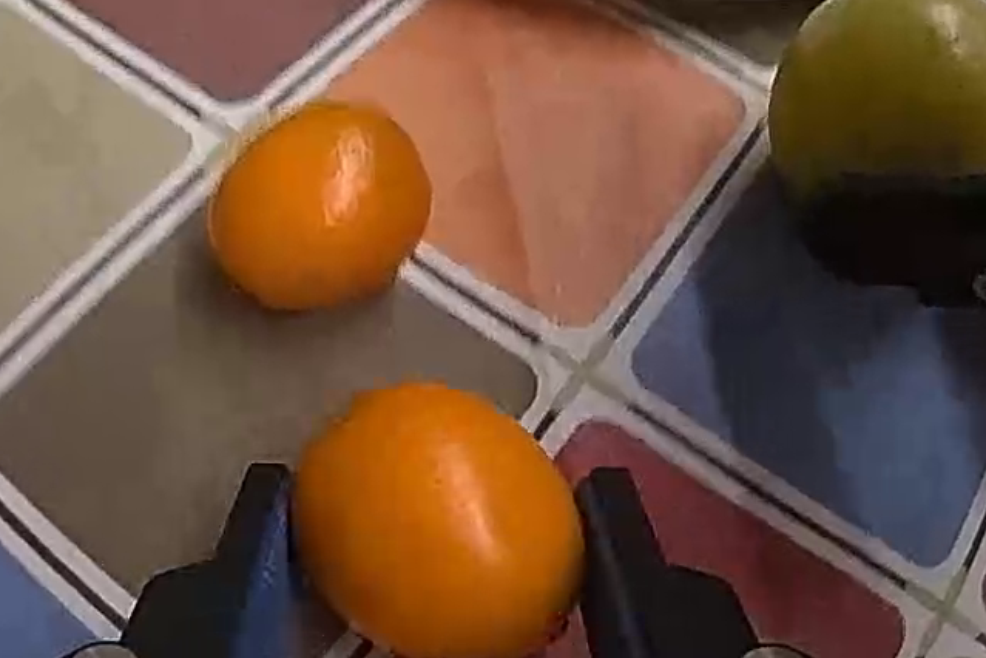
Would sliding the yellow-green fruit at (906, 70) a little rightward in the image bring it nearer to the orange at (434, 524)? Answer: no
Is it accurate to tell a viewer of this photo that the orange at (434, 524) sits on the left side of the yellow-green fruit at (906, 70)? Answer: yes
